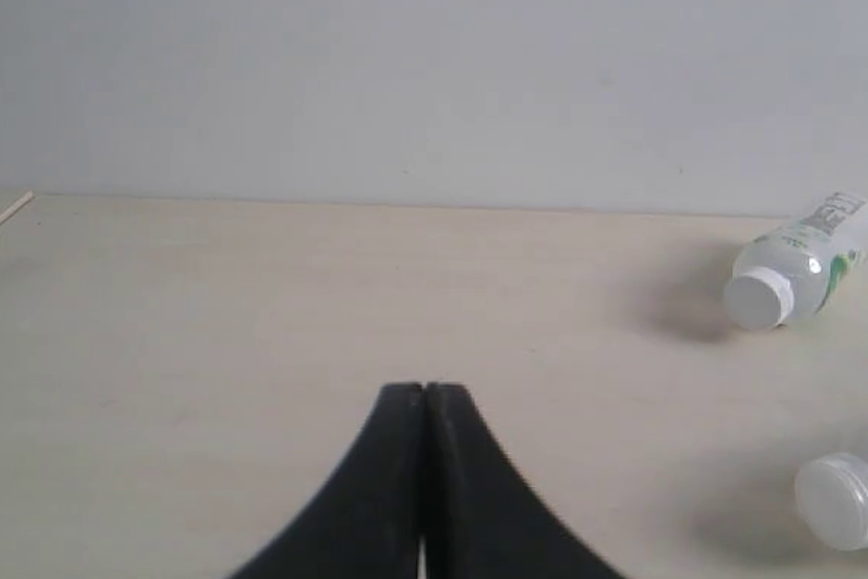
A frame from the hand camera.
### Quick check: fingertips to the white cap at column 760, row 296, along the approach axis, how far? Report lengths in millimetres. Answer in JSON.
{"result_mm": 345}

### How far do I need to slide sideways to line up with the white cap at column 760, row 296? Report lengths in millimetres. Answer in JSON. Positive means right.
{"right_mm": 218}

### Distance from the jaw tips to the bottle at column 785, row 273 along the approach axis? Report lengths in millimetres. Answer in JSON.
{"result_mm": 357}

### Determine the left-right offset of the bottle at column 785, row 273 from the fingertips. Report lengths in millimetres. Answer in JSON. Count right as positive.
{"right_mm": 239}

